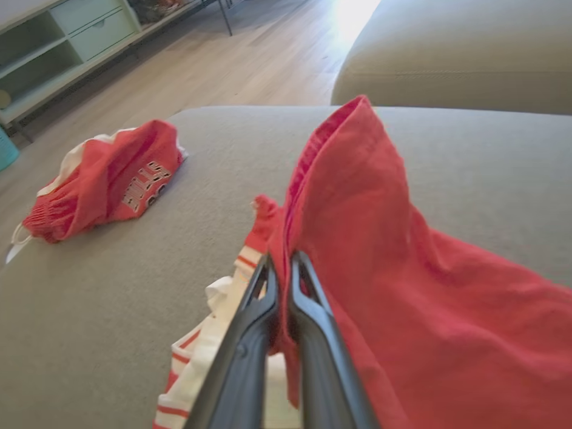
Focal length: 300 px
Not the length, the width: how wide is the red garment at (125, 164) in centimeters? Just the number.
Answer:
9.3
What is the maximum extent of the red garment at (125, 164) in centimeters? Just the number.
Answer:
16.6
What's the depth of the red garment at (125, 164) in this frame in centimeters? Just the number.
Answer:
33.1
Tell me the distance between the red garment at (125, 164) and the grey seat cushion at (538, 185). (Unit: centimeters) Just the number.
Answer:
38.6
